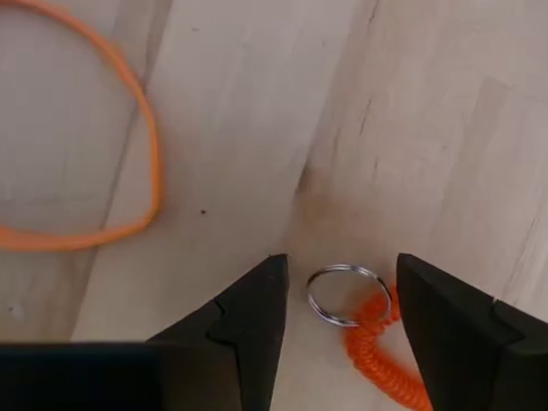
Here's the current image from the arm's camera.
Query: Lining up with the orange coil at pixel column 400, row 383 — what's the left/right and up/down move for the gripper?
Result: It needs 0.019 meters right and 0.037 meters down.
